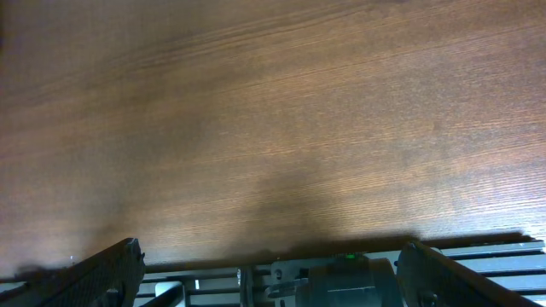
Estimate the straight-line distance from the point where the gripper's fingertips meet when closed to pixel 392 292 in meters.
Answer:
0.149

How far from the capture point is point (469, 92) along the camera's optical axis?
13.34 inches

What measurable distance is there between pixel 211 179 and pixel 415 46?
0.335 meters

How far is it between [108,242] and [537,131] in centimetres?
60.7

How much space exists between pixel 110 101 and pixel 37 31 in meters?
0.252

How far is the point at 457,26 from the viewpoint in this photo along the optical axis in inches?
13.84

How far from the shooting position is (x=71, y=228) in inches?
18.30

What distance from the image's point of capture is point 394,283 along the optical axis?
200mm

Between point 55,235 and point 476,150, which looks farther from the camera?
point 55,235

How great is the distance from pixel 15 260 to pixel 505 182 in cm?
75.9

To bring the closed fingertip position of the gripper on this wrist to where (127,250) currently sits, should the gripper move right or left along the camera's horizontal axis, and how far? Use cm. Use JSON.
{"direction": "left", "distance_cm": 4.4}

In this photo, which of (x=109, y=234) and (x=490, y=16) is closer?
(x=490, y=16)

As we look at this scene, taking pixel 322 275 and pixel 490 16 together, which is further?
pixel 490 16

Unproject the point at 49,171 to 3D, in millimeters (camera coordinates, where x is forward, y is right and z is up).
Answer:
(492, -398, -35)

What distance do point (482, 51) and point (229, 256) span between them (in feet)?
1.393

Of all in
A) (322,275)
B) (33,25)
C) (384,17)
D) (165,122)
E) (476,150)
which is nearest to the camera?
(322,275)

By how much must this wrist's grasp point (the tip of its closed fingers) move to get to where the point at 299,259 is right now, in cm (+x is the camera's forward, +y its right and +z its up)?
(24.9, 3.7, -9.9)

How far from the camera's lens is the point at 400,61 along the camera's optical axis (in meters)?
0.364

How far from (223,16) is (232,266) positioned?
1.253ft

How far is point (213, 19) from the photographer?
0.445 meters

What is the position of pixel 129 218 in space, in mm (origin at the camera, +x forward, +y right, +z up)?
(439, -225, -106)

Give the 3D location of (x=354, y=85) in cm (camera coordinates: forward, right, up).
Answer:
(37.5, 11.4, 9.1)

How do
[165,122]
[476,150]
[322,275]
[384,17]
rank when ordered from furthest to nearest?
[165,122] > [384,17] > [476,150] > [322,275]

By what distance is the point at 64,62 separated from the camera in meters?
0.517

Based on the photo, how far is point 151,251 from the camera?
1.383 feet

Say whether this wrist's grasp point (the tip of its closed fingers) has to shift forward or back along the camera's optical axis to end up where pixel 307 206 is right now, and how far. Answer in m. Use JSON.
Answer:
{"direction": "forward", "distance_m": 0.277}

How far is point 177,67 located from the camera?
45.1 cm
